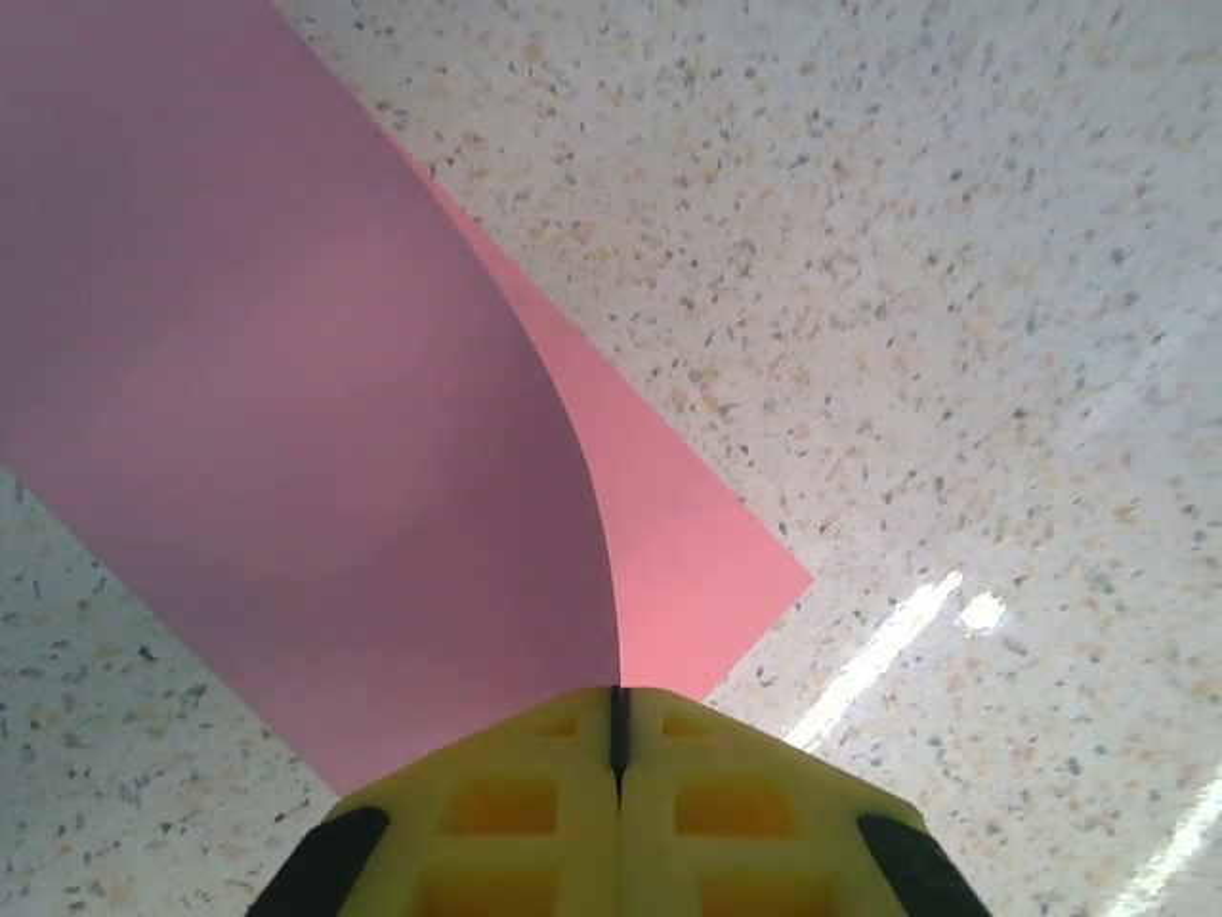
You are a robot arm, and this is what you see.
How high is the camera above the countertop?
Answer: 155 mm
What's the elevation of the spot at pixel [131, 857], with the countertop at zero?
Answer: 0 mm
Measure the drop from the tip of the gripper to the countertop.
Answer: 61 mm
